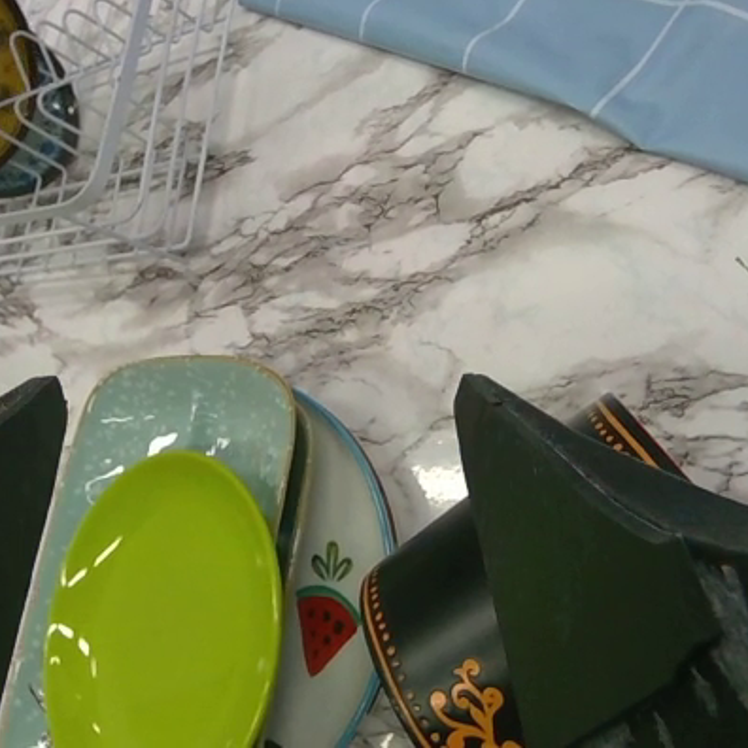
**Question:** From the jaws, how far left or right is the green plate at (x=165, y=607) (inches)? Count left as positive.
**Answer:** +1.9

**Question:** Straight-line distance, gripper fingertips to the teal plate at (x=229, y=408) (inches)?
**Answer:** 8.8

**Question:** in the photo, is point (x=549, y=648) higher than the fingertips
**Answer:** No

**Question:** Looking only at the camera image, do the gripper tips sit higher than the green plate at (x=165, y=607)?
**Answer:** Yes

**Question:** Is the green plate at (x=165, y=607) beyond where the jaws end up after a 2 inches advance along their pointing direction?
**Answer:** No

